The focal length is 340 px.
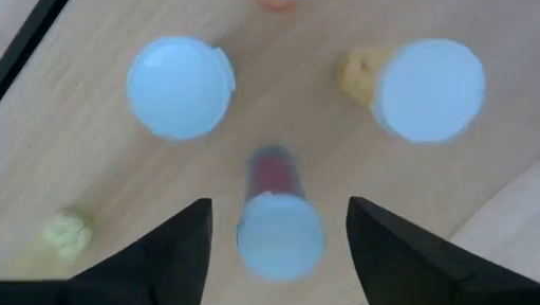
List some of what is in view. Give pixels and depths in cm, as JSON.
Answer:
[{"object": "pink-red bottle", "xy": [277, 228], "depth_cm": 9.8}]

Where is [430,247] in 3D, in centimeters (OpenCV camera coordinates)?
(3.3, 2.0, 7.3)

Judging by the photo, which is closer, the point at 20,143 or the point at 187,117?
the point at 187,117

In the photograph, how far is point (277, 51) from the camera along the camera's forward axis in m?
0.143

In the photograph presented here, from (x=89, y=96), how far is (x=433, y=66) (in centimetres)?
13.1

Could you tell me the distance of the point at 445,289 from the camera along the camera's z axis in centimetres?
6.2

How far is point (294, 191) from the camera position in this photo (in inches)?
4.27

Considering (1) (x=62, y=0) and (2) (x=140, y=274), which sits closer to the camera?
(2) (x=140, y=274)

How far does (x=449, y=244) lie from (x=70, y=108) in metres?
0.148

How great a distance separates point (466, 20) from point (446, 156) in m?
0.060

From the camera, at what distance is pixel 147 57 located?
81mm

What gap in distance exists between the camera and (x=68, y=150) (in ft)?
0.496

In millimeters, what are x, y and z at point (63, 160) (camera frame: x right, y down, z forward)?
(-96, 4, 153)

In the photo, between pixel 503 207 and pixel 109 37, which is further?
pixel 503 207

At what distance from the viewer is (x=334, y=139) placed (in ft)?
0.521

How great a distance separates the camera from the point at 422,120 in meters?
0.091

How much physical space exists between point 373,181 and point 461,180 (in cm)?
4.3

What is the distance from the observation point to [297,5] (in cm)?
13.8
